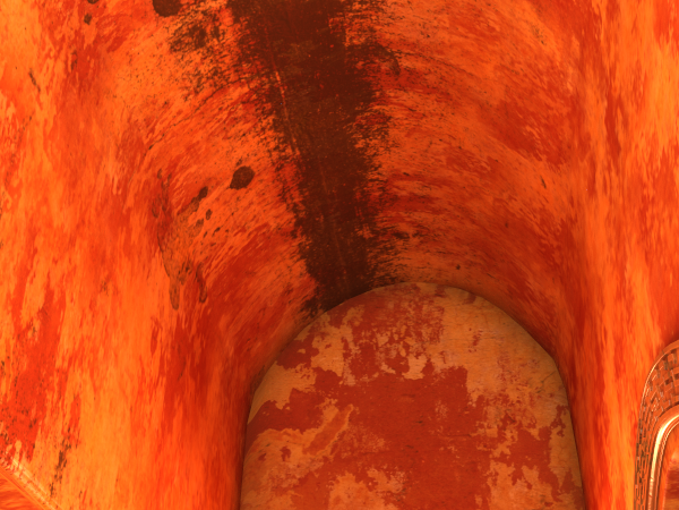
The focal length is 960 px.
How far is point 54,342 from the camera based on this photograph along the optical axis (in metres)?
3.54

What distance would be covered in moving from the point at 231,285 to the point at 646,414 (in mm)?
2989

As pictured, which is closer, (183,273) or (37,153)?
(37,153)

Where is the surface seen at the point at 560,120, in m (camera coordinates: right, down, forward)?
(1.04, -0.64, 4.52)

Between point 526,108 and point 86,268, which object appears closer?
point 86,268

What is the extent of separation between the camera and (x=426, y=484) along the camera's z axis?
5.79m

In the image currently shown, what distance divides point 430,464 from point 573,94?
259cm

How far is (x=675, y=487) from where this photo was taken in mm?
3181

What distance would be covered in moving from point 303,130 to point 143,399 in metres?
1.76

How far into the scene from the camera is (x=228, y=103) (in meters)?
4.96

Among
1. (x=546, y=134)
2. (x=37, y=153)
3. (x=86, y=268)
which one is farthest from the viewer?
(x=546, y=134)

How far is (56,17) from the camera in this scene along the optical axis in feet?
12.5

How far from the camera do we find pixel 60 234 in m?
3.69

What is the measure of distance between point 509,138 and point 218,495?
8.17 feet

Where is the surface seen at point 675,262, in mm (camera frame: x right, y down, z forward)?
(1010, 18, 2800)

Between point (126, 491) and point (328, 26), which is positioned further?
point (328, 26)

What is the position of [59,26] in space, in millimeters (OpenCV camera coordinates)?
(-1002, -822, 3821)

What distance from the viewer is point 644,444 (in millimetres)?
3297

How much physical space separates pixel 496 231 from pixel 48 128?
9.57 ft

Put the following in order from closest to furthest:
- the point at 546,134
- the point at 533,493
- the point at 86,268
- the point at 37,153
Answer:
the point at 37,153 → the point at 86,268 → the point at 546,134 → the point at 533,493

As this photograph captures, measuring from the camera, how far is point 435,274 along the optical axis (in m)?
6.58

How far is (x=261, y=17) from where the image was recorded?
4.75 metres

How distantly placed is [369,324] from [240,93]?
2129 mm
